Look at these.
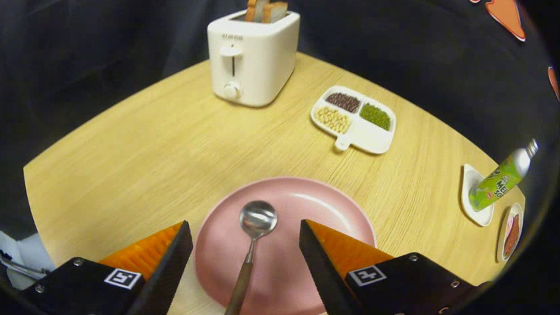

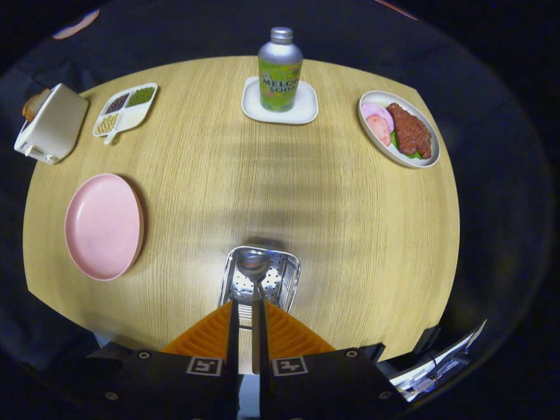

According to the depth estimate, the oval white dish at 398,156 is 0.31 m from the camera.
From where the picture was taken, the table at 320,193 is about 0.31 m away.
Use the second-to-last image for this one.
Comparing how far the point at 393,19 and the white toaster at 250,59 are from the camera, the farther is the point at 393,19.
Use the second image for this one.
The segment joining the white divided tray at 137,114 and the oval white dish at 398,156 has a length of 0.51 m.
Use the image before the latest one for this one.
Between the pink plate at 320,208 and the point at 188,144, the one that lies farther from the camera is the point at 188,144.
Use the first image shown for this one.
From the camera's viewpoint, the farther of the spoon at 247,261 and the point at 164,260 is the spoon at 247,261.
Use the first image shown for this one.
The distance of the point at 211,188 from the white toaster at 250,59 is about 0.22 m.
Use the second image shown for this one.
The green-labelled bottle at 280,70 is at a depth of 0.22 m.
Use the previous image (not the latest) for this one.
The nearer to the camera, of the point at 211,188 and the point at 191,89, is the point at 211,188.
